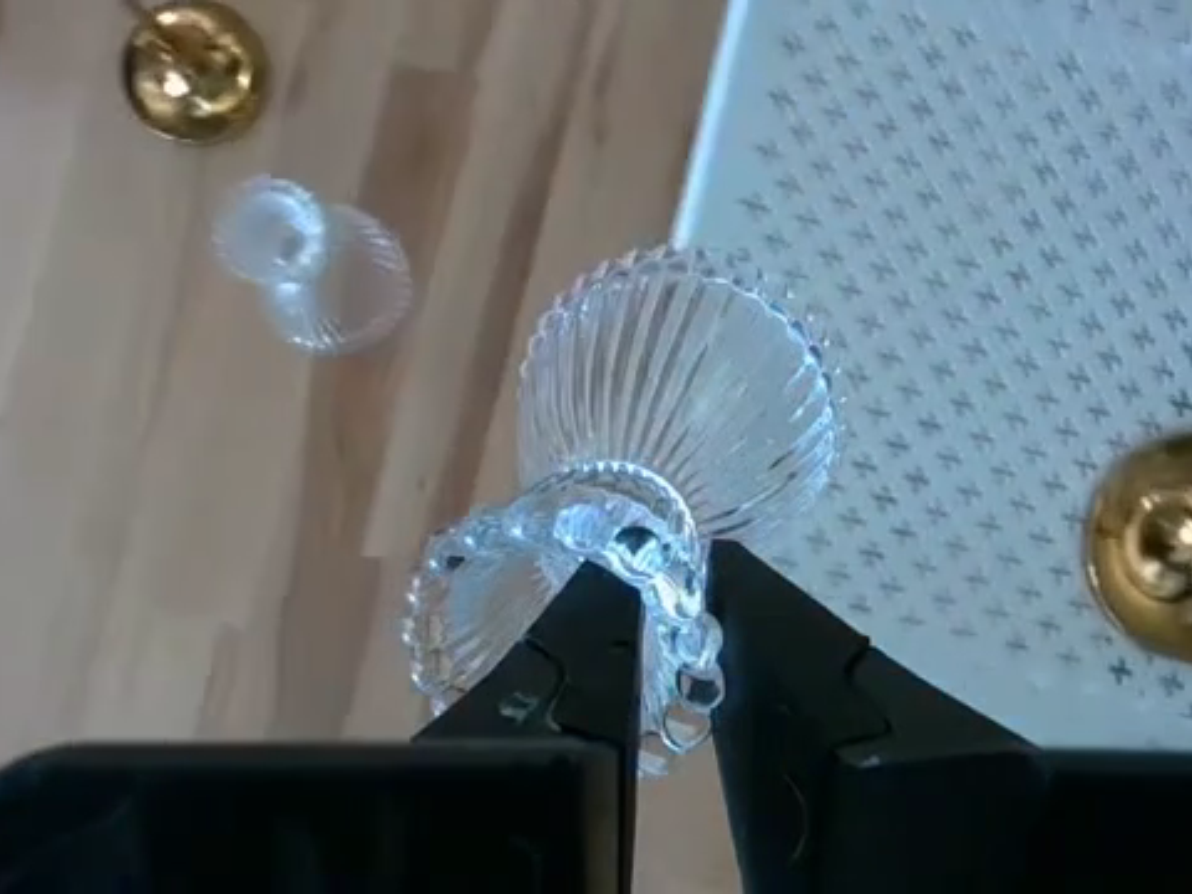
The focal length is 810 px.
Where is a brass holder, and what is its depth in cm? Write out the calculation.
Pixel: (194, 48)
Edge pixels: (122, 73), (266, 73)
Size in the image = 266 − 122 = 144 px
Real size ≈ 6.7 cm
Distance = focal length × real size ÷ size in the image = 810 × 6.7 ÷ 144 = 37.7 cm
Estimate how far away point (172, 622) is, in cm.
37.8
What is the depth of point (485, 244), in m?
0.385
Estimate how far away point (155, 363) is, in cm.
37.8
